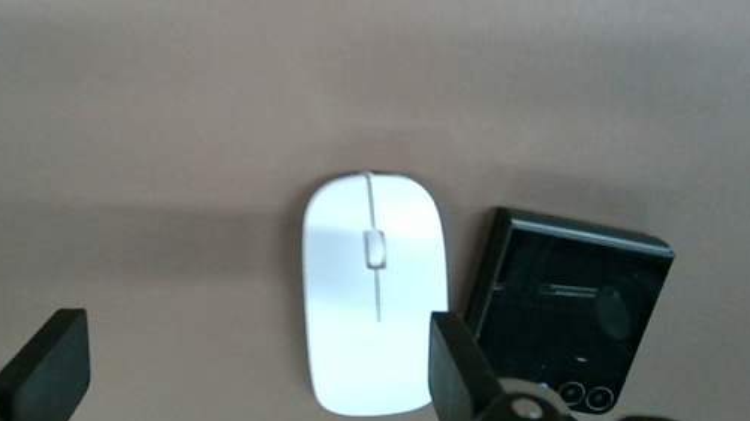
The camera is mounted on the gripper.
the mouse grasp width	57 millimetres.
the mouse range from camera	228 millimetres.
